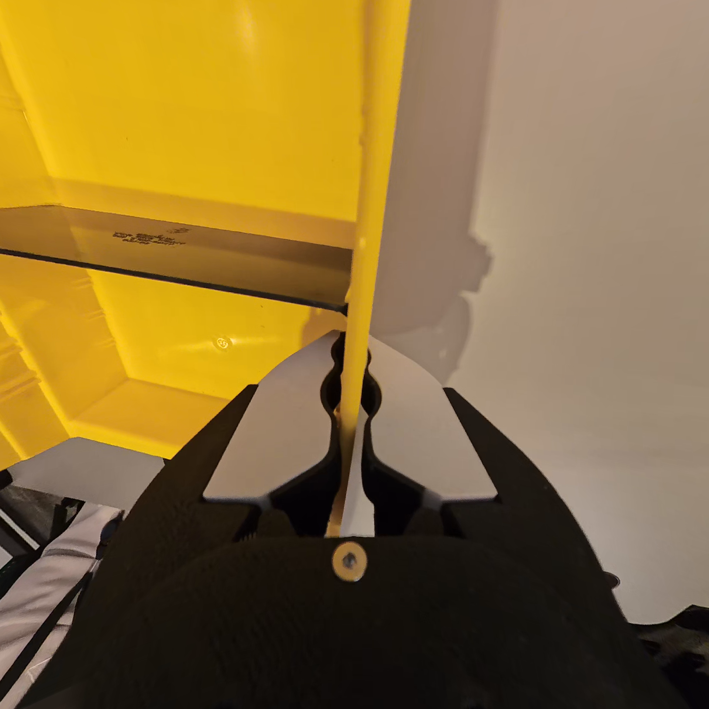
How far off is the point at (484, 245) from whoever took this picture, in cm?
14.6
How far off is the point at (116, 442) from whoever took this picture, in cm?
20.2
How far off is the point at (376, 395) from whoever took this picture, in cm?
9.4
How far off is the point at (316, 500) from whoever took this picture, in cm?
7.2
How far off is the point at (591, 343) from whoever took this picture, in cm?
16.1
